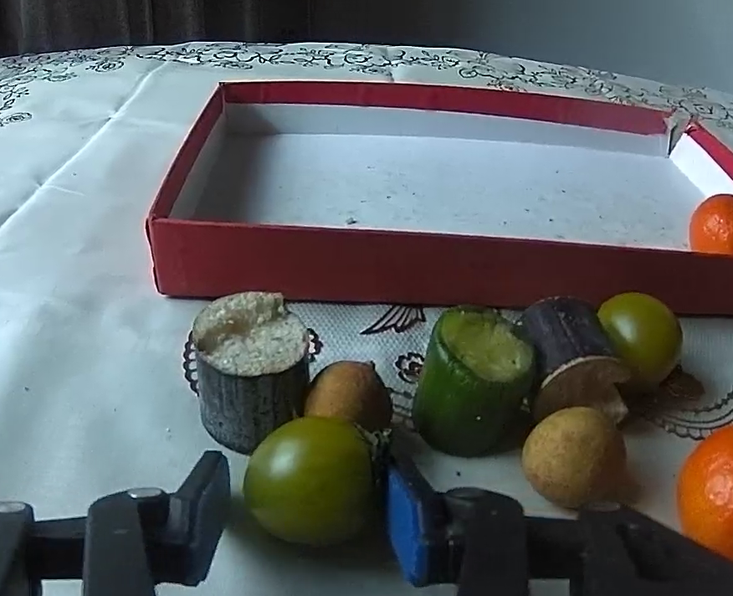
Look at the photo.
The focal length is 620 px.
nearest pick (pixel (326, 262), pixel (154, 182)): pixel (326, 262)
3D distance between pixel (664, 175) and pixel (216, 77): 34.1 cm
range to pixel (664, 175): 37.5 cm
